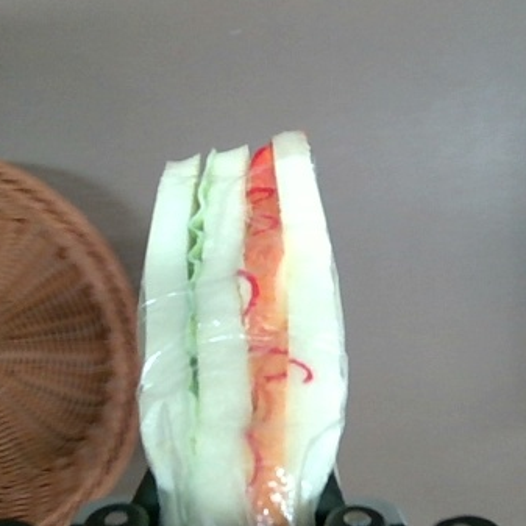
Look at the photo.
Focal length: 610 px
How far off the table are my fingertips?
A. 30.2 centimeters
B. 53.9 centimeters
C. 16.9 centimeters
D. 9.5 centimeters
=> A.
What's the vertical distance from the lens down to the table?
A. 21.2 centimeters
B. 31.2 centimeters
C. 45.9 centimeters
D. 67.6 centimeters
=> C.
